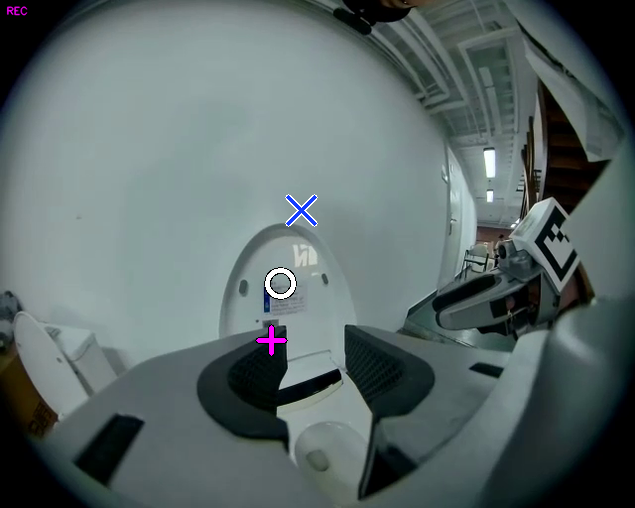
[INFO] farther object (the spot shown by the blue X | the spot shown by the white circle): the spot shown by the blue X
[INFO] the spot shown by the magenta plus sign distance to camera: 3.6 inches
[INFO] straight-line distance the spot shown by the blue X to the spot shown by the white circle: 10.5 inches
